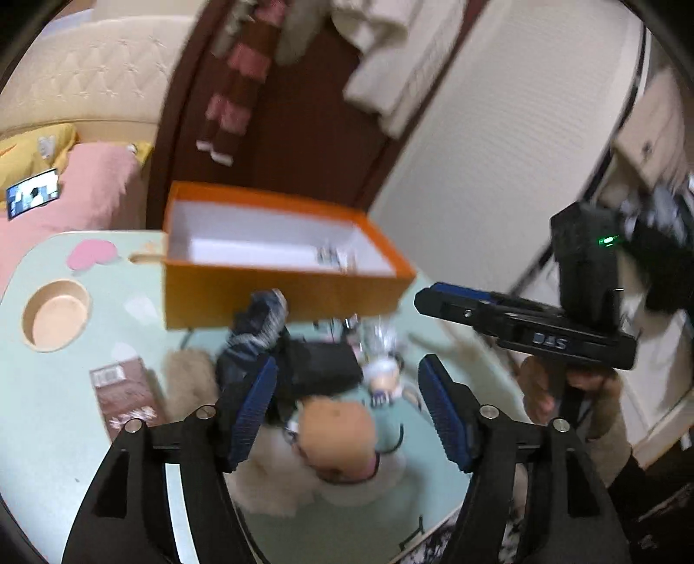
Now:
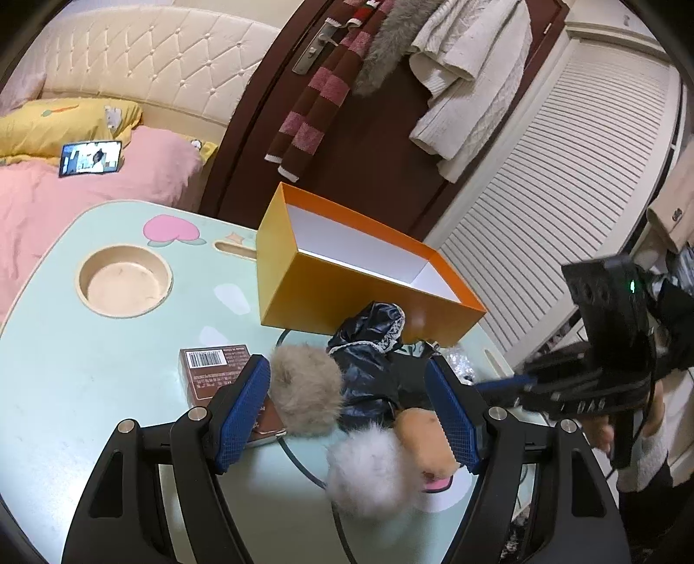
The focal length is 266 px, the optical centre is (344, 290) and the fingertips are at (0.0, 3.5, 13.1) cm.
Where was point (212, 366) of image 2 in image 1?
[114, 383]
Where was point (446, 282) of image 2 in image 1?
[376, 247]
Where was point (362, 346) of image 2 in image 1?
[240, 342]
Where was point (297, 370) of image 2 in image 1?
[170, 377]
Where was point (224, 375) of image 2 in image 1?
[123, 389]
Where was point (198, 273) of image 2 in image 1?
[113, 292]
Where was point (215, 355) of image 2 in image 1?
[115, 372]
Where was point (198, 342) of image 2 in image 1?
[110, 359]
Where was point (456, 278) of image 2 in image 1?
[385, 241]
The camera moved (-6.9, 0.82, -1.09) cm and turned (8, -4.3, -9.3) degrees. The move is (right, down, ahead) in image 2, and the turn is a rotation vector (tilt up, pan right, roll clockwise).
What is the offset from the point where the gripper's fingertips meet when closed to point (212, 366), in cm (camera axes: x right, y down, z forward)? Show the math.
Same point in image 1: (114, 383)
Lens distortion: too large to triangulate
Depth by eye ≈ 11.7 cm
Right of the camera ≈ -6.6 cm
Down from the camera ≈ 3.8 cm
From the fingertips = (right, down, depth) - fingertips = (-6.6, 3.8, 11.7) - (0.0, 3.5, 13.1) = (-6.6, 0.3, -1.4) cm
Would closing now pinch that exact spot? no
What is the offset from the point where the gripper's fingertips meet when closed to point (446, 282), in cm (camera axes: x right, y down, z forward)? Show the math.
Same point in image 1: (376, 247)
Lens distortion: too large to triangulate
Depth by eye ≈ 34.1 cm
Right of the camera ≈ 13.9 cm
Down from the camera ≈ -1.0 cm
From the fingertips = (right, down, depth) - fingertips = (13.9, -1.0, 34.1) - (0.0, 3.5, 13.1) = (13.9, -4.5, 21.0) cm
Would closing now pinch that exact spot? no
